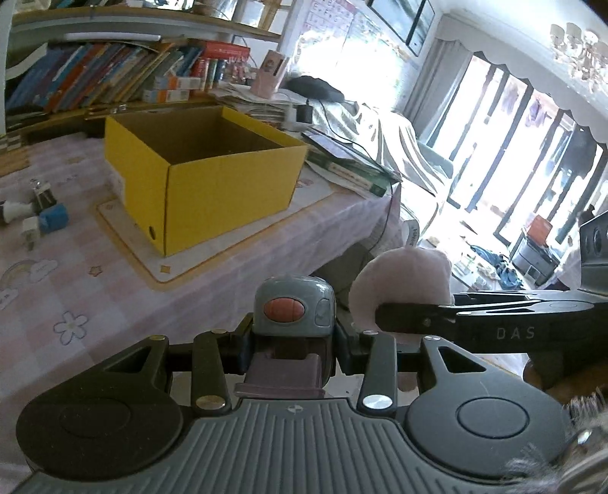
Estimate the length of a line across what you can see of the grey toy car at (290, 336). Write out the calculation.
True span ≈ 3.2 cm
Endpoints: (254, 335), (332, 338)
Apparent span = √((332 − 254)² + (338 − 335)²) = 78 px
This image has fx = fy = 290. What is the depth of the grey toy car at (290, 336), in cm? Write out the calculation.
Distance = focal length × true span / apparent span = 290 × 3.2 / 78 = 11.9 cm
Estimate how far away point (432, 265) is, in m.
0.175
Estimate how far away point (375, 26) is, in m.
1.621
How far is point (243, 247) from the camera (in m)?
0.370
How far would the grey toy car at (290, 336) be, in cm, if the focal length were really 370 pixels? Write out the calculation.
Distance = focal length × true span / apparent span = 370 × 3.2 / 78 = 15.2 cm
